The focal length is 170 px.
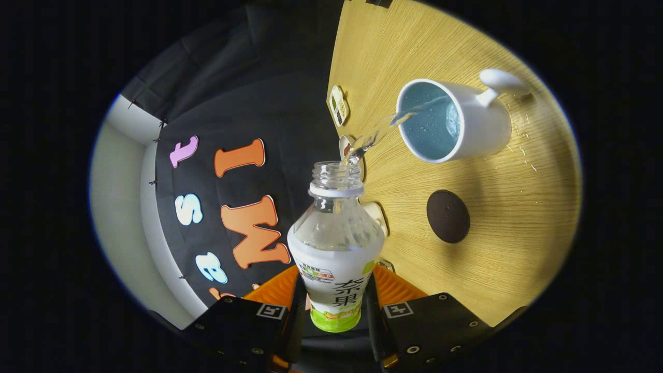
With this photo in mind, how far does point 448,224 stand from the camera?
270 mm

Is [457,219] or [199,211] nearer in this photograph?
[457,219]

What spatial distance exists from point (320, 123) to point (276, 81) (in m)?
0.519

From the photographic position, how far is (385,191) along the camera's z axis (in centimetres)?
49.7

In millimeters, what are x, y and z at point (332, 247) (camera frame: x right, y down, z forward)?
(-2, 33, 86)

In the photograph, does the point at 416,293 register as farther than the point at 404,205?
No

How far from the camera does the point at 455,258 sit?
25.9 centimetres

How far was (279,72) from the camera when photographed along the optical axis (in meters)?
0.825

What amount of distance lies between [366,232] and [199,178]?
1.015 m

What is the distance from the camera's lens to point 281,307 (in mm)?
71

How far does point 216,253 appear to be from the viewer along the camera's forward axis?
68.9 centimetres

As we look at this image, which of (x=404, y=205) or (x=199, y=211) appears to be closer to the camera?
(x=404, y=205)

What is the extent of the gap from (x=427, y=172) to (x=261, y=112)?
910 mm

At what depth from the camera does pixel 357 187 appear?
9.5 centimetres

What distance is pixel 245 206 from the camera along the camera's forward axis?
2.382 ft

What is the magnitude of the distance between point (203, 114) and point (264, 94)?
1.580ft

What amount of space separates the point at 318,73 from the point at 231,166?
0.857 meters

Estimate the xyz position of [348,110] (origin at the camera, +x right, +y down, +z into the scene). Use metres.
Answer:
(0.048, -0.347, 0.553)

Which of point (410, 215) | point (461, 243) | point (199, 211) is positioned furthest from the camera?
point (199, 211)

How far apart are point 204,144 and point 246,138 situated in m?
0.308

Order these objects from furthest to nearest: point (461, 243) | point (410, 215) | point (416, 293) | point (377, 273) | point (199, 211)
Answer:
point (199, 211), point (410, 215), point (461, 243), point (377, 273), point (416, 293)

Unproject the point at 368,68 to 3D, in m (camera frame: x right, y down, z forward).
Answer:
(0.092, -0.396, 0.339)

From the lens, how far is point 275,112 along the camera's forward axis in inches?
31.30
